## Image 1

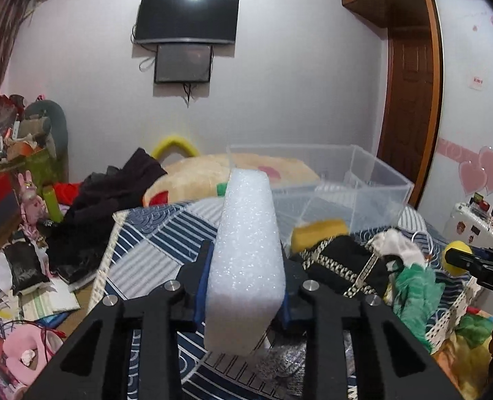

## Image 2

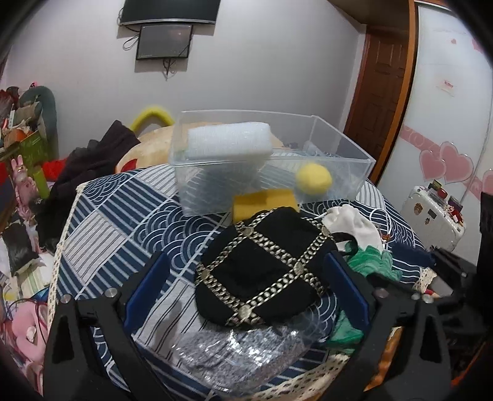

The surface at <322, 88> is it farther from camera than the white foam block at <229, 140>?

yep

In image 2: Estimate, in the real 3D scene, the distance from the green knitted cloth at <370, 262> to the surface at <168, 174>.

27.1 cm

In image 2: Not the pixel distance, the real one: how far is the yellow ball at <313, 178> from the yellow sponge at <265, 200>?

6.8 cm

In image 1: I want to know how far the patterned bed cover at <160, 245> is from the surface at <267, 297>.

19.7 cm

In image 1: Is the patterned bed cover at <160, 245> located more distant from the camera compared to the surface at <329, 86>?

nope

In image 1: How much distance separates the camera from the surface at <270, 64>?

139.0 cm

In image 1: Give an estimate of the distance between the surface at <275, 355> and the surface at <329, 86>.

200.1 cm

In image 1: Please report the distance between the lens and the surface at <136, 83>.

118.0 cm

